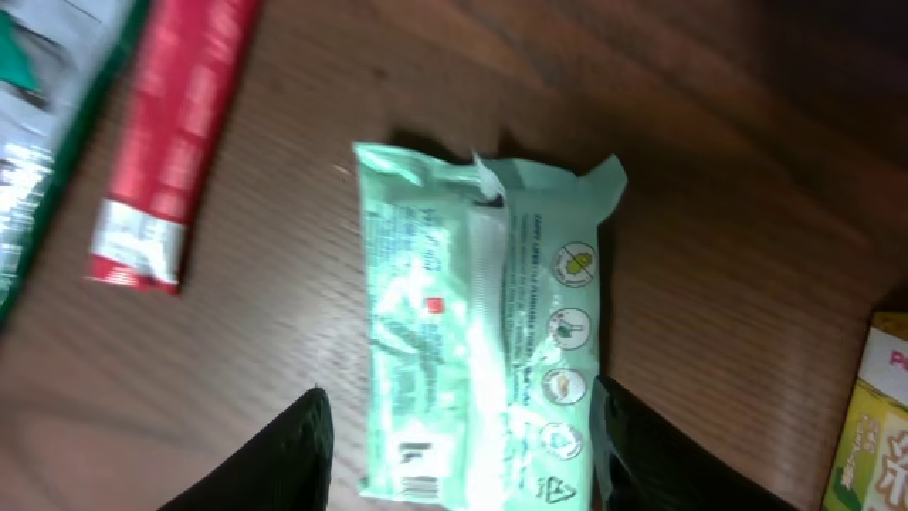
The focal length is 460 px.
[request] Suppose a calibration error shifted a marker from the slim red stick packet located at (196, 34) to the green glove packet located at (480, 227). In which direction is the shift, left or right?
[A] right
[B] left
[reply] [A]
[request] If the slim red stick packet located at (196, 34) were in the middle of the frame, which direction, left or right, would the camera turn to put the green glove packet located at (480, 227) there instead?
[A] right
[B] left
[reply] [A]
